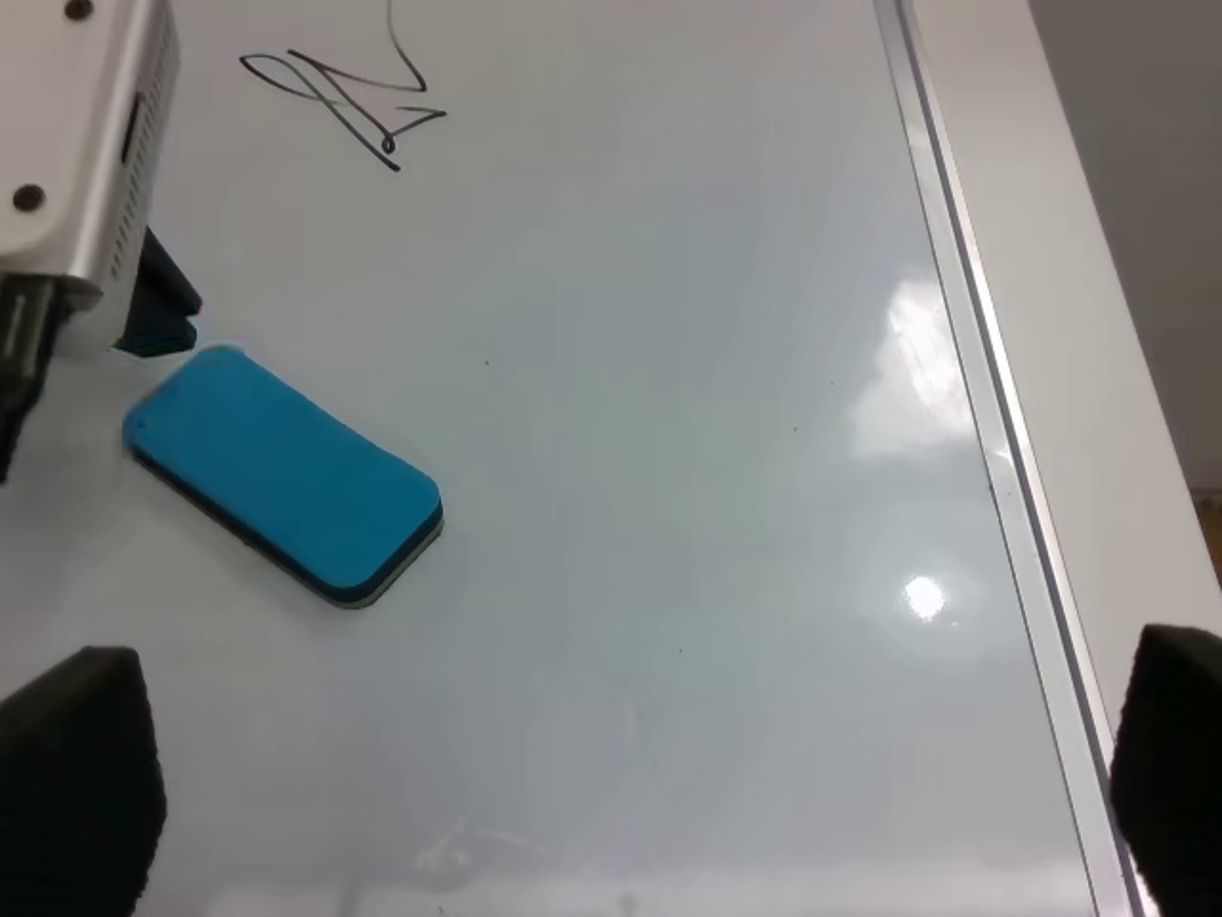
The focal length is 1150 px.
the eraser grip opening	5.2 cm.
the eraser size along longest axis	11.2 cm.
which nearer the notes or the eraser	The eraser.
